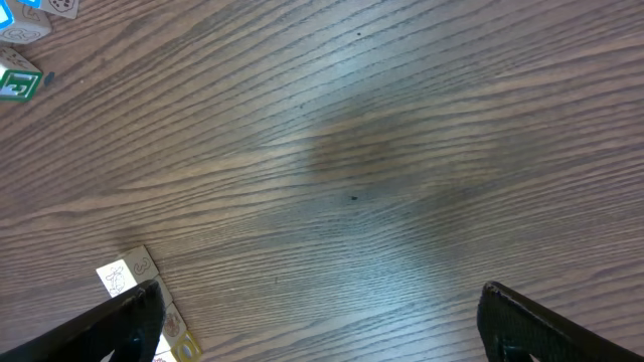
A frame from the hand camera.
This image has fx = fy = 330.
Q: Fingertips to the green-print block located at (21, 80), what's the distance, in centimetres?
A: Looks like 30.7cm.
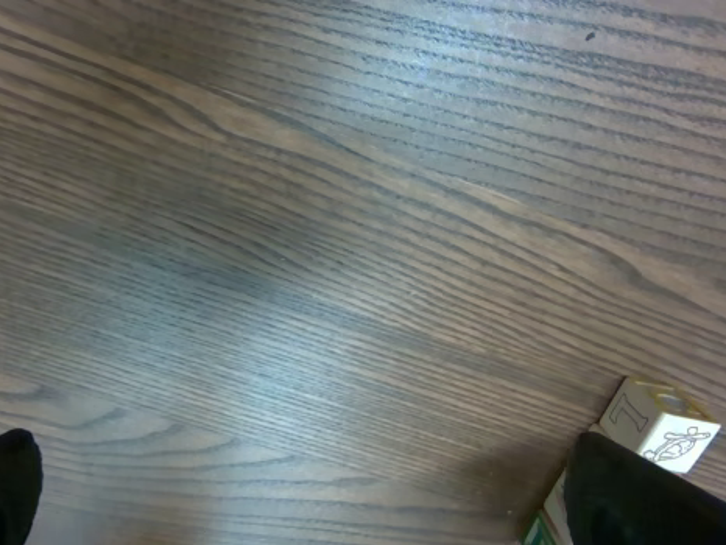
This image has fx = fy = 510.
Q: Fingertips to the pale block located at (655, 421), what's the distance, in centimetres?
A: Looks like 21.5cm.
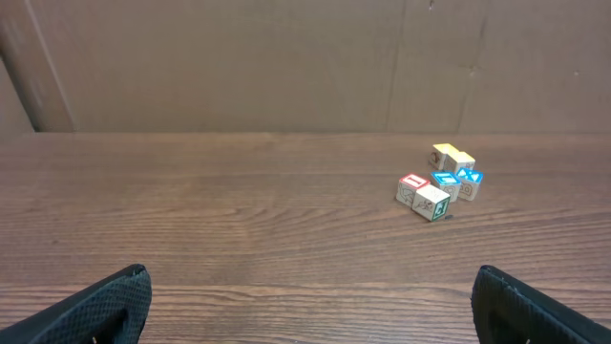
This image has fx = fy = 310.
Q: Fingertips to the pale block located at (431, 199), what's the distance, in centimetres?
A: Looks like 31.7cm.
